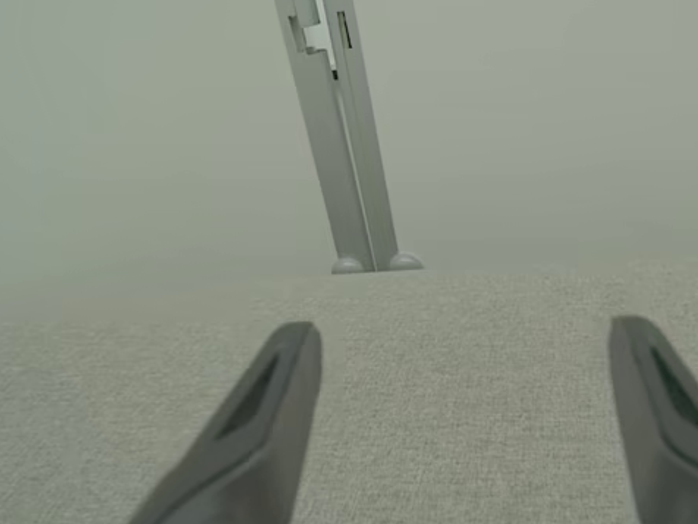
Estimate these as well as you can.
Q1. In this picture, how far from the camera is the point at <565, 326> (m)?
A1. 0.373

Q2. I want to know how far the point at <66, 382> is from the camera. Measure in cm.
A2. 42.7

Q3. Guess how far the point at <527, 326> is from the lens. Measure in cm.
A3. 38.1

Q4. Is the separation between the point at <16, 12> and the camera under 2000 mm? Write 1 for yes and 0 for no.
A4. 1

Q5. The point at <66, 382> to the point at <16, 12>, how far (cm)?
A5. 54.2

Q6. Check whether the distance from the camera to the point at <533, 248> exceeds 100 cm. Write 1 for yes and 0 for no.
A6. 0

